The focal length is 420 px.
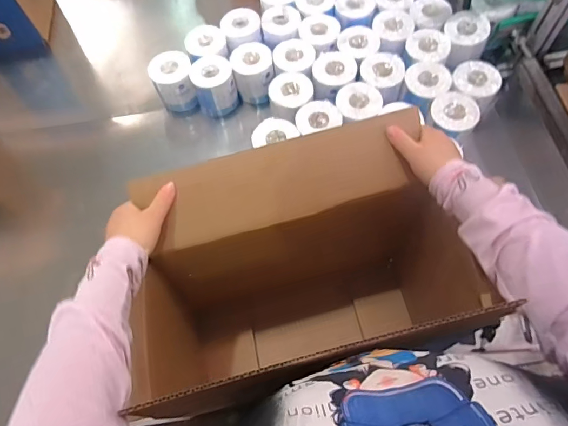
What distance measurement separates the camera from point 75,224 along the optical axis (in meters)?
1.211

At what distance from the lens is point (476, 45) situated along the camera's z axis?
0.984 m

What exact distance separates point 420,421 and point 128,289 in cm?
31.6

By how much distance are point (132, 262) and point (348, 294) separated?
1.590 ft

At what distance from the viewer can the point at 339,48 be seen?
3.338 feet

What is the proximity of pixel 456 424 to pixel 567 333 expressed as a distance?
20.0cm

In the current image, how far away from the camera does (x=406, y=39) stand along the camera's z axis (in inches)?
40.28

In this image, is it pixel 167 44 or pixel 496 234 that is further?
pixel 167 44

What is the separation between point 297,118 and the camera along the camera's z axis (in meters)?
0.926

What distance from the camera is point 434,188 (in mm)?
535

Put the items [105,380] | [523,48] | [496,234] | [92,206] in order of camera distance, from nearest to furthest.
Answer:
[105,380], [496,234], [523,48], [92,206]

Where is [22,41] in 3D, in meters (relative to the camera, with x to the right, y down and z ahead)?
(-0.751, -0.492, 1.206)

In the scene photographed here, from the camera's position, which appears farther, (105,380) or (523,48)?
(523,48)

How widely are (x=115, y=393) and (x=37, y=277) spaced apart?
2.932 feet

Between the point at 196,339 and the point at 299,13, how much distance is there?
813mm

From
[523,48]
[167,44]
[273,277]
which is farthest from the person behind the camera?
[167,44]

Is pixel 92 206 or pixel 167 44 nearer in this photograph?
pixel 92 206

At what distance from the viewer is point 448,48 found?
99.6 centimetres

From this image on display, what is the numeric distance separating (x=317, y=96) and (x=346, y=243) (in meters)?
0.356

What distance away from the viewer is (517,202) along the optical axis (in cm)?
47.6

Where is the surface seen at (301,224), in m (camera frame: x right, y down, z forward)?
(0.035, 0.023, 0.843)

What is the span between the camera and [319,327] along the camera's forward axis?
83.8cm

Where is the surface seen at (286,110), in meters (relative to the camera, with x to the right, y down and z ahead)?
(0.006, -0.234, 0.963)
